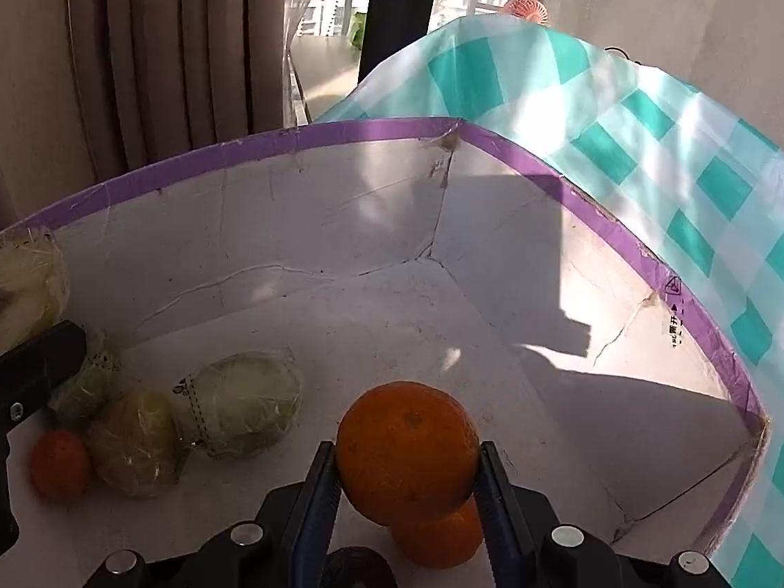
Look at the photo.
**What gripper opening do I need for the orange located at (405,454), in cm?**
about 3.9 cm

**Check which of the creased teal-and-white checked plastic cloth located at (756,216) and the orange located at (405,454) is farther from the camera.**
the creased teal-and-white checked plastic cloth

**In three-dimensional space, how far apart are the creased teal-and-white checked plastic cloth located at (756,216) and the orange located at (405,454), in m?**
about 0.476 m

